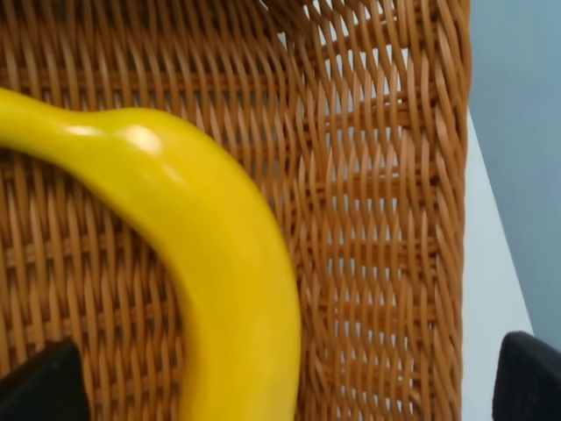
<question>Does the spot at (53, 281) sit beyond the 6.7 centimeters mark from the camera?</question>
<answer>yes</answer>
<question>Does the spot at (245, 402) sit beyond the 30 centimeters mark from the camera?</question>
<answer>no</answer>
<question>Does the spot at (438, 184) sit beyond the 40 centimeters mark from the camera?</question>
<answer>no</answer>
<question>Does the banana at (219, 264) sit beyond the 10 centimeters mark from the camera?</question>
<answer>yes</answer>
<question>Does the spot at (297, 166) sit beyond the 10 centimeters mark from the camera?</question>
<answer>yes</answer>
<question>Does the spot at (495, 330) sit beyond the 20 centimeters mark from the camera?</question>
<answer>yes</answer>
